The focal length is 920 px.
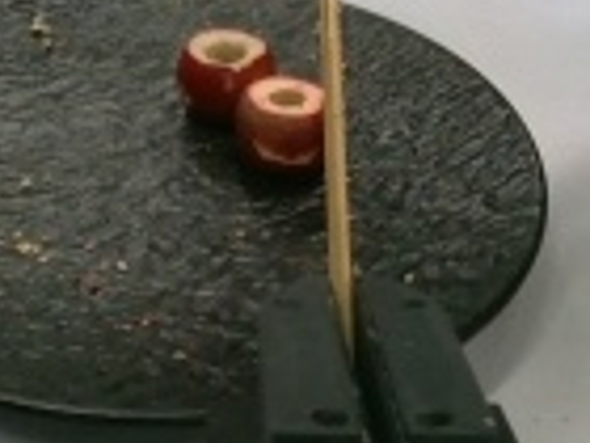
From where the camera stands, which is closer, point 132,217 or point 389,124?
point 132,217

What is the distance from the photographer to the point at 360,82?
0.306 meters

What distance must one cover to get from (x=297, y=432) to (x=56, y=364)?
0.417 ft

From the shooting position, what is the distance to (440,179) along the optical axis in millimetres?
265

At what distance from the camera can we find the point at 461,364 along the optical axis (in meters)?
0.088

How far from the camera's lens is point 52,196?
25.1 cm

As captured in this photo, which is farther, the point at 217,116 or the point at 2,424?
the point at 217,116

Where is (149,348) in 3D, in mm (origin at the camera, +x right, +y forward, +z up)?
(-33, 203, -29)

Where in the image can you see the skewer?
(330, 52)

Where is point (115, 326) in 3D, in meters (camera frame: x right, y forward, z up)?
(-0.042, 0.211, -0.025)

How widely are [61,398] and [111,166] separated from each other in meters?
0.099

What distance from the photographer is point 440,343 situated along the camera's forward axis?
0.304 ft

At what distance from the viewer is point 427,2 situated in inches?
15.67

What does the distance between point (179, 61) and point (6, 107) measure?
0.055 meters

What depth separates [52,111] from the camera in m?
0.282

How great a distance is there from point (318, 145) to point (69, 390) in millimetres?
114

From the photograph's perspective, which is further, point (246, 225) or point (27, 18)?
point (27, 18)

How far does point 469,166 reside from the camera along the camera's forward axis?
267 millimetres
